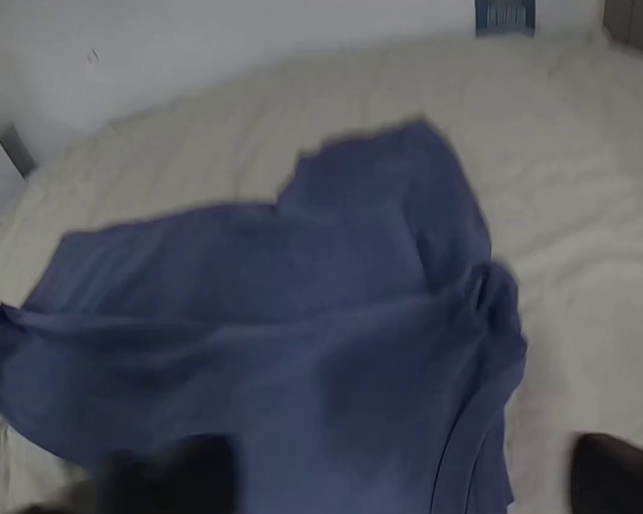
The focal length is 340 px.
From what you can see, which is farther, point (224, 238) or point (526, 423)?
point (224, 238)

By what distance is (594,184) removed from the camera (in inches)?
10.27

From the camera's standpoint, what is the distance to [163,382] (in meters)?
0.257

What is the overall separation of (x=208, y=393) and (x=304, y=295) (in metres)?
0.104

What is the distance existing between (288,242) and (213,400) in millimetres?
143

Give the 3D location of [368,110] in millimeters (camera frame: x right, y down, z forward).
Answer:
(60, -212, 469)

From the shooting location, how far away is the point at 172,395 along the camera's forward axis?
0.812 feet

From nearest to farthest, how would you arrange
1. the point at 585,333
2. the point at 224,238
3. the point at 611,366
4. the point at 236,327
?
the point at 611,366, the point at 585,333, the point at 236,327, the point at 224,238

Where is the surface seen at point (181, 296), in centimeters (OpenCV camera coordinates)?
(-13.2, 3.4, 30.8)

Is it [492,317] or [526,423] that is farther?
[492,317]

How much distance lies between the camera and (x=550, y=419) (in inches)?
6.36

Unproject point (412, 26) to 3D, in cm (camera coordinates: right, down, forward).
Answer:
(21.3, -64.2, 79.8)

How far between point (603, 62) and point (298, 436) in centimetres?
79.4

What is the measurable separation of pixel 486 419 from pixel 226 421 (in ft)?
0.561

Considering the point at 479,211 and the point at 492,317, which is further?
the point at 479,211

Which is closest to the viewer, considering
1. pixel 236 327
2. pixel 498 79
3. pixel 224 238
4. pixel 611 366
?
pixel 611 366

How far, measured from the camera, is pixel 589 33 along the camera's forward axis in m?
0.605

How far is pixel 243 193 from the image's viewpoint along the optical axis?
40.2 cm

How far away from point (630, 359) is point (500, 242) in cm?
14.1

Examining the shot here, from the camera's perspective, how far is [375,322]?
231mm

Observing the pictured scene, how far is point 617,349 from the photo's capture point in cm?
16.8

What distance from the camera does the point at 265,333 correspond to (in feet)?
0.828

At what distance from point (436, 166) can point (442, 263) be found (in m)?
0.114
